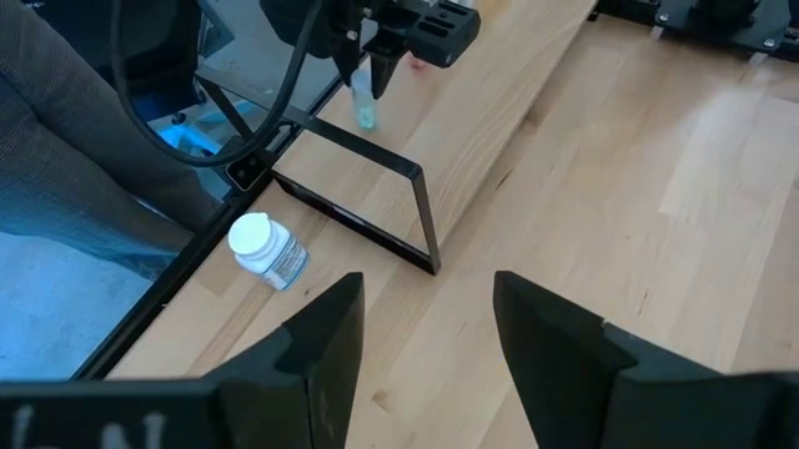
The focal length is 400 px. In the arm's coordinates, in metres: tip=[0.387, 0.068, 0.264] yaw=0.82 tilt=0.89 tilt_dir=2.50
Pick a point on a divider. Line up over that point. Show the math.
Divider: at (428, 222)
Going straight down, the gripper lands at: (455, 398)
Offset right in the image ≈ -0.010 m
Offset up in the image ≈ 0.106 m
Image right, in the arm's axes = (cos(yaw), sin(yaw)) = (cos(0.82), sin(0.82)) = (0.682, 0.731)
Image up, in the arm's axes = (-sin(yaw), cos(yaw)) = (-0.731, 0.682)
Move = offset right × image right + offset up × image up = -0.010 × (0.682, 0.731) + 0.106 × (-0.731, 0.682) = (-0.084, 0.065) m
New position = tip + move = (0.387, 0.068) + (-0.084, 0.065) = (0.303, 0.133) m
Length of the move = √((-0.084)² + 0.065²) = 0.106 m
Lined up to begin with (within 0.02 m)? 0.106 ≥ 0.02, so no
